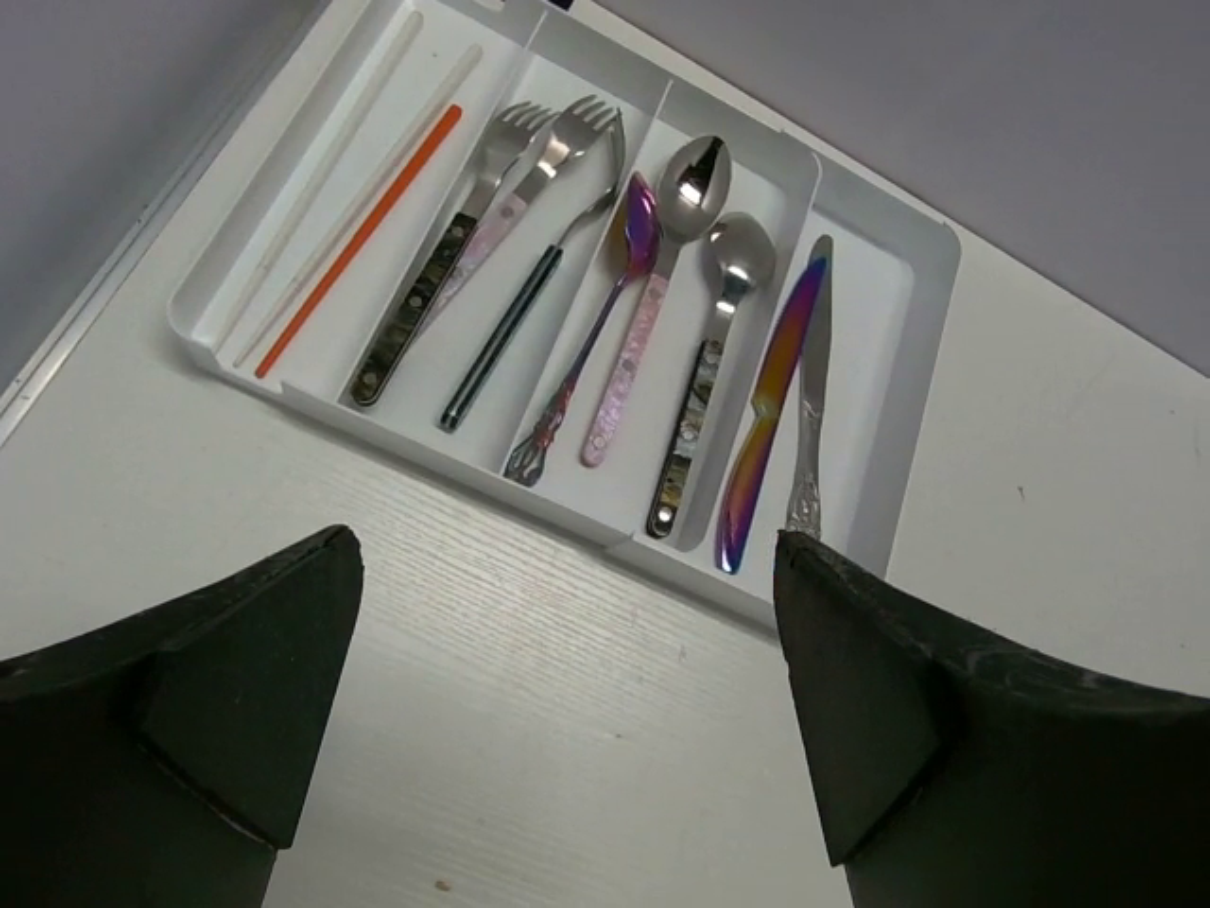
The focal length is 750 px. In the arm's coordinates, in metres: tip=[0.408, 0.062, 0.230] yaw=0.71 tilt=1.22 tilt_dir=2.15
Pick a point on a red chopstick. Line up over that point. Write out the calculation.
Red chopstick: pixel (360, 237)
Going straight down, the gripper lands at: (431, 631)
Gap right in the picture ~ -0.050 m
Gap up in the picture ~ 0.198 m
Picture right, in the arm's axes = (cos(yaw), sin(yaw)) = (cos(0.71), sin(0.71)) = (0.758, 0.652)
Picture up, in the arm's axes = (-sin(yaw), cos(yaw)) = (-0.652, 0.758)
Move = gap right * picture right + gap up * picture up = -0.050 * (0.758, 0.652) + 0.198 * (-0.652, 0.758) = (-0.167, 0.117) m
Target = tip + move = (0.408, 0.062) + (-0.167, 0.117) = (0.241, 0.179) m
Distance to move = sqrt((-0.167)**2 + 0.117**2) = 0.204 m
Lined up before moving (within 0.02 m)? 0.204 >= 0.02, so no
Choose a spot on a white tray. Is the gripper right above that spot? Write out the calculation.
White tray: pixel (870, 379)
Going straight down, the gripper lands at: (431, 631)
Gap right in the picture ~ 0.255 m
Gap up in the picture ~ 0.159 m
Picture right, in the arm's axes = (cos(yaw), sin(yaw)) = (cos(0.71), sin(0.71)) = (0.758, 0.652)
Picture up, in the arm's axes = (-sin(yaw), cos(yaw)) = (-0.652, 0.758)
Move = gap right * picture right + gap up * picture up = 0.255 * (0.758, 0.652) + 0.159 * (-0.652, 0.758) = (0.090, 0.287) m
Target = tip + move = (0.408, 0.062) + (0.090, 0.287) = (0.498, 0.349) m
Distance to move = sqrt(0.090**2 + 0.287**2) = 0.301 m
Lined up (within 0.02 m)? 0.301 >= 0.02, so no
